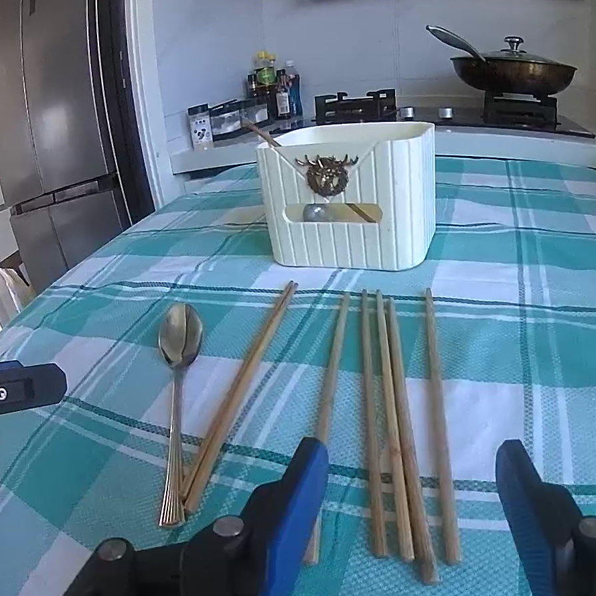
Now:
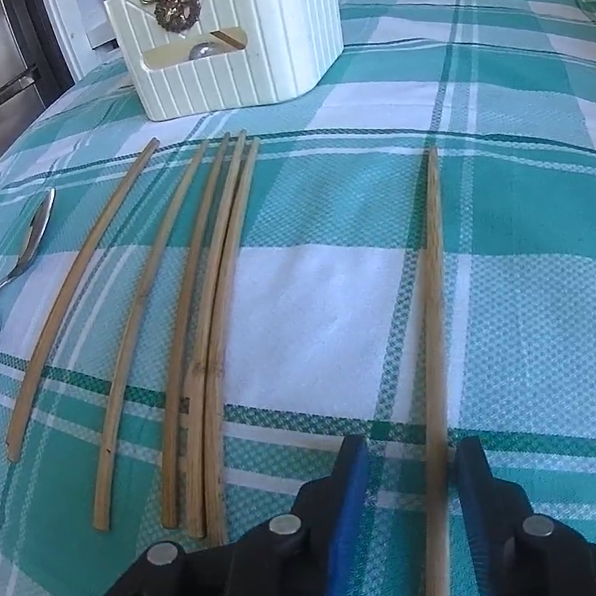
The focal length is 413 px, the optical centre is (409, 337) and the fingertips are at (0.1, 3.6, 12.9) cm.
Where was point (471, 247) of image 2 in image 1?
[563, 383]
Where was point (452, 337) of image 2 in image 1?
[561, 435]
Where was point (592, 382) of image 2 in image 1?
out of view
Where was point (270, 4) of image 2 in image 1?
[404, 191]
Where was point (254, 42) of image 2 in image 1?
[387, 219]
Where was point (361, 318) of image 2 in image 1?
[504, 425]
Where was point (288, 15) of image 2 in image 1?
[414, 201]
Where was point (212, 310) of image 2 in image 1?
[397, 416]
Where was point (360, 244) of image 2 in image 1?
[493, 380]
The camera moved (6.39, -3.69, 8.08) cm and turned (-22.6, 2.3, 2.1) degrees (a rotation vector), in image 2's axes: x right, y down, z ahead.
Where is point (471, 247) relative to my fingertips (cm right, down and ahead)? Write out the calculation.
Same point in image 1: (563, 383)
Lens distortion: too large to triangulate
Depth by eye ≈ 17.2 cm
Right of the camera = (x − centre x) × depth / focal length = (471 − 409) × 17.2 / 413 = 2.6 cm
Down from the camera = (y − centre y) × depth / focal length = (247 − 337) × 17.2 / 413 = -3.7 cm
Offset = (right, down, depth) − fingertips = (2.6, -3.7, 17.2) − (0.1, 3.6, 12.9) = (2.5, -7.3, 4.3) cm
Is that point where the fingertips would close? no
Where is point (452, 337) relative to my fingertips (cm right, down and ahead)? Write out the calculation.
Same point in image 1: (561, 435)
Lens distortion: too large to triangulate
Depth by eye ≈ 15.0 cm
Right of the camera = (x − centre x) × depth / focal length = (452 − 409) × 15.0 / 413 = 1.6 cm
Down from the camera = (y − centre y) × depth / focal length = (337 − 337) × 15.0 / 413 = 0.0 cm
Offset = (right, down, depth) − fingertips = (1.6, 0.0, 15.0) − (0.1, 3.6, 12.9) = (1.5, -3.6, 2.1) cm
Is that point where the fingertips would close? no
